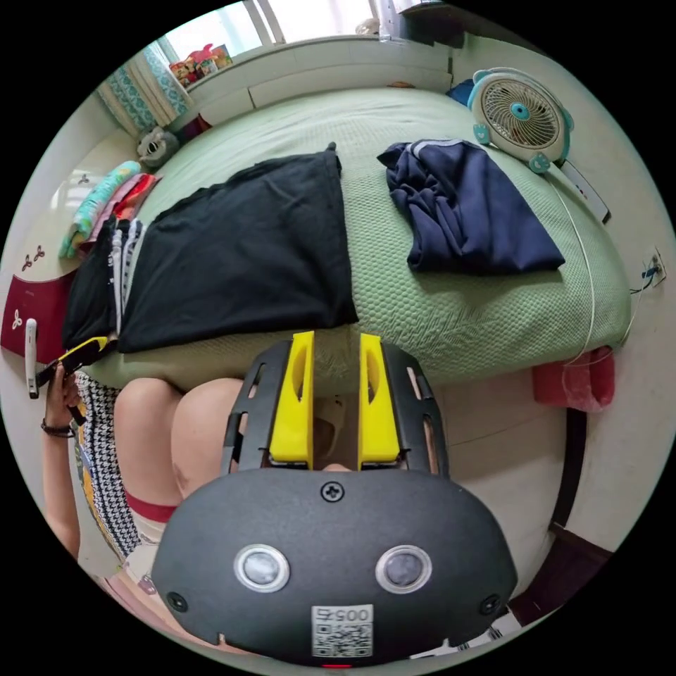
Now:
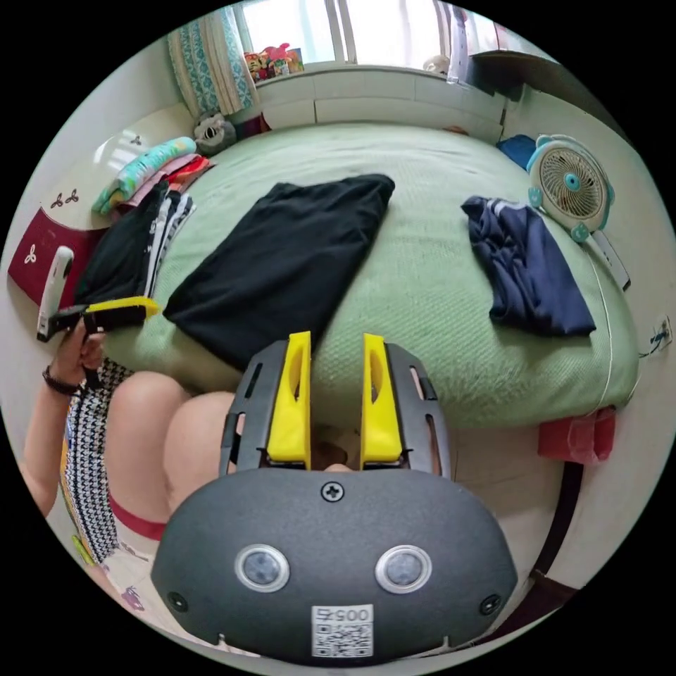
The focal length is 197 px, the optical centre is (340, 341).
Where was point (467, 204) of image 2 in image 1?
[385, 153]
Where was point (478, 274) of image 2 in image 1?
[397, 223]
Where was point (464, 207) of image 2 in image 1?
[381, 157]
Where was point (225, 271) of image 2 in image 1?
[171, 282]
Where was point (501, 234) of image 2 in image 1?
[421, 175]
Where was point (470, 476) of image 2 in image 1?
[462, 430]
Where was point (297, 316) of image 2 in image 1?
[222, 308]
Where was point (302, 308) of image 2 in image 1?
[226, 300]
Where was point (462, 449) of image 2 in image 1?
[449, 404]
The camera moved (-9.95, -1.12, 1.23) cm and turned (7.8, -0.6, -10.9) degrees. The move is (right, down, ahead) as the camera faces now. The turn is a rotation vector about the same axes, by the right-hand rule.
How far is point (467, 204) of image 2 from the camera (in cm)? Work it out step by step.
Same point in image 1: (385, 153)
Lens distortion: too large to triangulate
Estimated depth ≈ 26.0 cm
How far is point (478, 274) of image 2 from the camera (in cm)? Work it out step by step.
Same point in image 1: (397, 223)
Lens distortion: too large to triangulate
Estimated depth ≈ 24.3 cm
